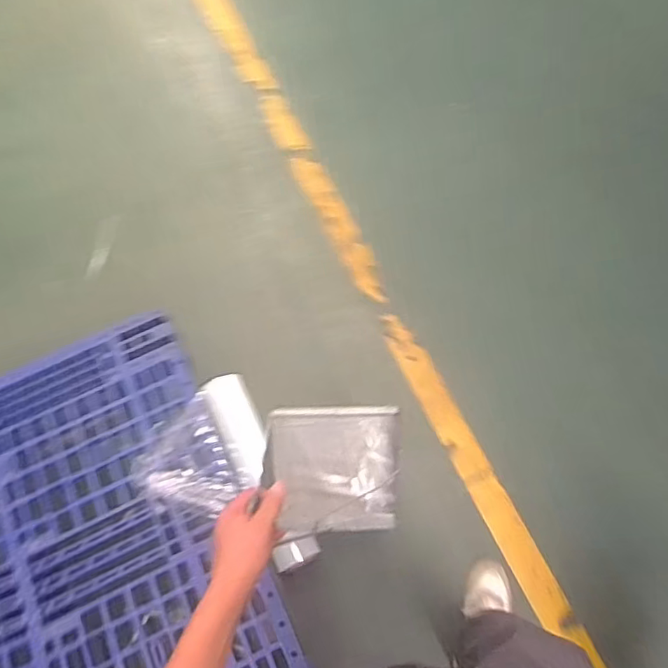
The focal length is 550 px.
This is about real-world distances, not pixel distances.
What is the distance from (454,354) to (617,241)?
2.312ft

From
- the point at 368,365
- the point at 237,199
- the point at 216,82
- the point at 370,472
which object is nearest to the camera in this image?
the point at 370,472

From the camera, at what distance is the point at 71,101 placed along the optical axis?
193.7 cm

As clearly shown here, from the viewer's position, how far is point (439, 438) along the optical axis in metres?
1.460

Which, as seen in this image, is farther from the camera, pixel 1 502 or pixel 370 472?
pixel 1 502

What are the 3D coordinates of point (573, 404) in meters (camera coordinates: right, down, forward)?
(0.765, 0.225, 1.766)

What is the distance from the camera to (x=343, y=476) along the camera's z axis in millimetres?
1146

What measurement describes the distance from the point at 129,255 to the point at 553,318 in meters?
1.372

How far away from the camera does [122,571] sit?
48.94 inches

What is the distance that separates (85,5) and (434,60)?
1.369 metres

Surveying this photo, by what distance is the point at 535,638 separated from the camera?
0.736m

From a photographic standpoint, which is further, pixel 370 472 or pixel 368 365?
pixel 368 365

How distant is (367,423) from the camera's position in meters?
1.143

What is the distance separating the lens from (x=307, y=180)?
5.712 feet

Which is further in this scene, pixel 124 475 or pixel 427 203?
pixel 427 203

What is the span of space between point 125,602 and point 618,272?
1.535 m

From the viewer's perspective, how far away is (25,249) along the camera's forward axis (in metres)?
1.865

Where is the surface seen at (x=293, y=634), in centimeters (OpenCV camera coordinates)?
(-8.8, 64.3, 118.1)

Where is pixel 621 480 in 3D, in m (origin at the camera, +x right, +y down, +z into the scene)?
(0.864, 0.441, 1.660)

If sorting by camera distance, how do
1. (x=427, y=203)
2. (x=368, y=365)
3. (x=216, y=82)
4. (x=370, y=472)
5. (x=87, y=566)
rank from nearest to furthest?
(x=370, y=472), (x=87, y=566), (x=368, y=365), (x=216, y=82), (x=427, y=203)

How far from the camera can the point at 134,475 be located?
1319mm

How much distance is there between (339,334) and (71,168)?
1.123 meters

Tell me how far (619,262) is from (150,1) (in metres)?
1.860
